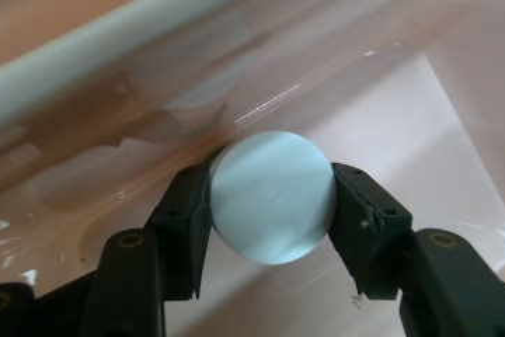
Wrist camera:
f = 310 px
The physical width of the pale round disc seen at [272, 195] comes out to 38 mm.
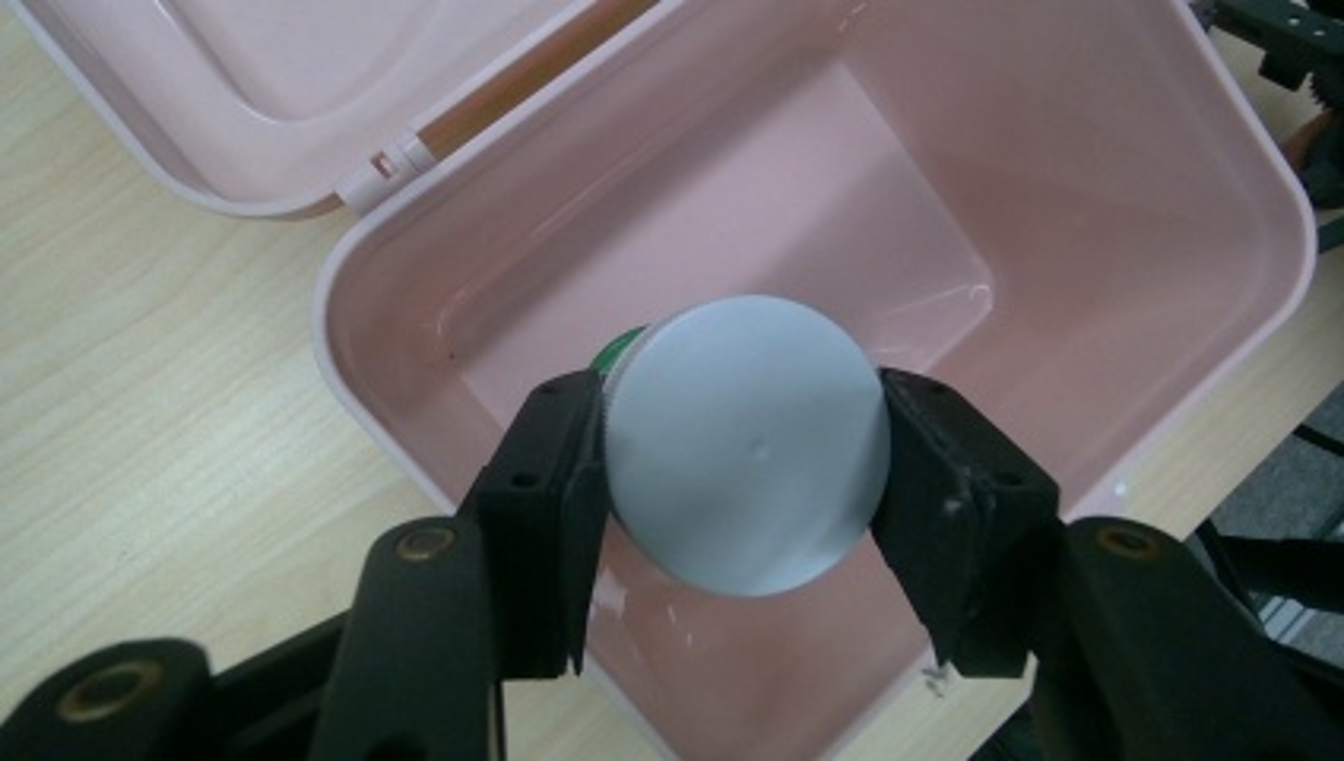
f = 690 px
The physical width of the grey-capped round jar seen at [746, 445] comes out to 38 mm.
